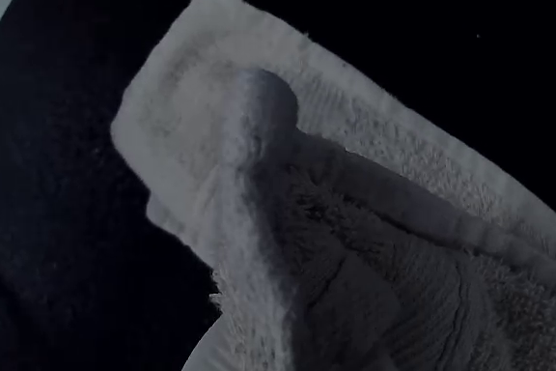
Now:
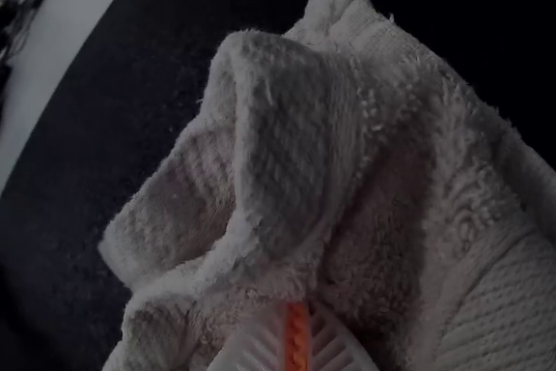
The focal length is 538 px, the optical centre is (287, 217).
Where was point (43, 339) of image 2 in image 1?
[5, 265]
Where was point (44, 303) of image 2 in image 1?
[0, 239]
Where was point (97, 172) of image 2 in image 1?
[28, 130]
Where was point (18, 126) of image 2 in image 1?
out of view
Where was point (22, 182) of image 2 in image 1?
out of view
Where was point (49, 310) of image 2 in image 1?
[6, 241]
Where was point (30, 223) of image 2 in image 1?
out of view
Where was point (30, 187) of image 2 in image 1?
out of view
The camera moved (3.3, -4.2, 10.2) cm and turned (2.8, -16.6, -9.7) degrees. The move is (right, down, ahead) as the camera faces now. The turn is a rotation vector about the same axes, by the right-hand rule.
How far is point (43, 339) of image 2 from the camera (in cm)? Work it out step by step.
In image 1: (5, 265)
Lens distortion: too large to triangulate
Estimated depth: about 25.4 cm
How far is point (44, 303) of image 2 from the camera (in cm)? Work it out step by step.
In image 1: (0, 239)
Lens distortion: too large to triangulate
Estimated depth: about 26.6 cm
